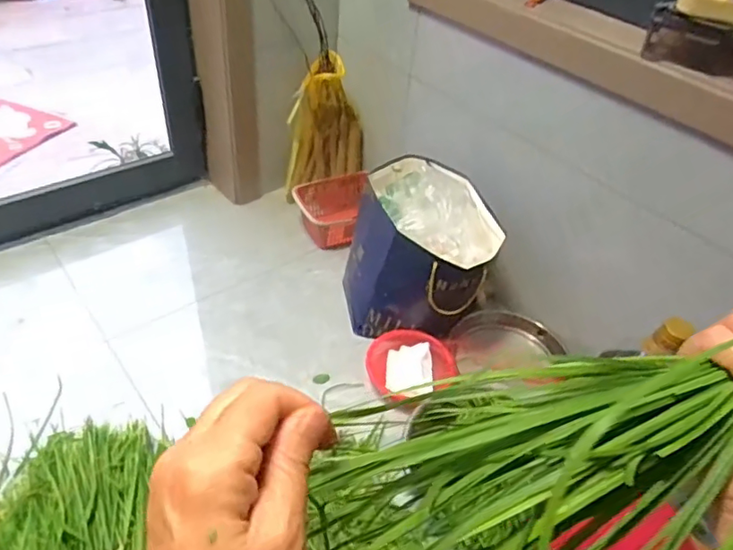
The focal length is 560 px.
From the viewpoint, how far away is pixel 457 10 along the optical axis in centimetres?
111.9

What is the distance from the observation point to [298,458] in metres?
0.233

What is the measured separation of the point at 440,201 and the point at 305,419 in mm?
827

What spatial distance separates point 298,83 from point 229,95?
0.169 m

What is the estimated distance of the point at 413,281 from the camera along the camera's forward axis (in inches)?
42.82

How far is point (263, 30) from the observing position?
126.3cm

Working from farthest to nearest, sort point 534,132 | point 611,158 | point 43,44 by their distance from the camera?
1. point 43,44
2. point 534,132
3. point 611,158

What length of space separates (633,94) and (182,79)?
102.8 cm

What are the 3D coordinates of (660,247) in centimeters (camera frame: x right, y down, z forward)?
(50.8, -4.7, 96.4)

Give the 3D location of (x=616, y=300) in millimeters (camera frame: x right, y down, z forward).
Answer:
(482, 49, 1077)

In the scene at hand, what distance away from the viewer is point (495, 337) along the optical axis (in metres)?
1.224

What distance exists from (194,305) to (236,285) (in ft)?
0.362

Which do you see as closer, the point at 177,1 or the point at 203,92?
the point at 177,1

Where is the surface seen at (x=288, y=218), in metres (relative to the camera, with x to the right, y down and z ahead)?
(-0.209, -0.154, 1.511)

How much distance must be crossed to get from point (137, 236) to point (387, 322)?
2.326 feet

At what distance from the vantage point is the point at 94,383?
1.081 m

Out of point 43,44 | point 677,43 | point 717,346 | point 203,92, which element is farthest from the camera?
point 43,44

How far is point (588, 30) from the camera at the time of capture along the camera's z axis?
940 mm

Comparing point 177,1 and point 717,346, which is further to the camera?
point 177,1

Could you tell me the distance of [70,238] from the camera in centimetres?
140.0

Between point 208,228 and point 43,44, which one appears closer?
point 208,228

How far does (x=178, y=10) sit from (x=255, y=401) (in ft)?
4.295

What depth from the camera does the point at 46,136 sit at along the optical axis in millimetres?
1732
